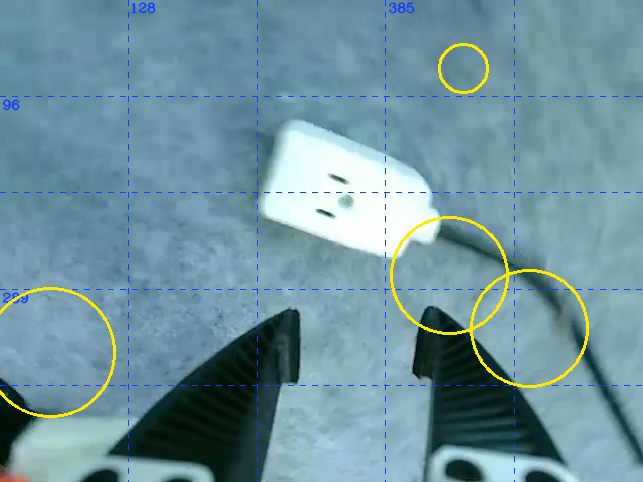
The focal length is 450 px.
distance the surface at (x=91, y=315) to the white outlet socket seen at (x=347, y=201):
11.7 cm
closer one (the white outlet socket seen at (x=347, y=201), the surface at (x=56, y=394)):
the white outlet socket seen at (x=347, y=201)
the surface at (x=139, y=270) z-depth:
17.4 cm
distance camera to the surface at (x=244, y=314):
18.2 cm
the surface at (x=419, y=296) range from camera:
17.7 cm
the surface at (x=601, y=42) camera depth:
13.6 cm
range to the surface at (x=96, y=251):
17.1 cm
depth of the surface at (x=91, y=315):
18.3 cm
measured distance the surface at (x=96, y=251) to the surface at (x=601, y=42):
18.4 cm
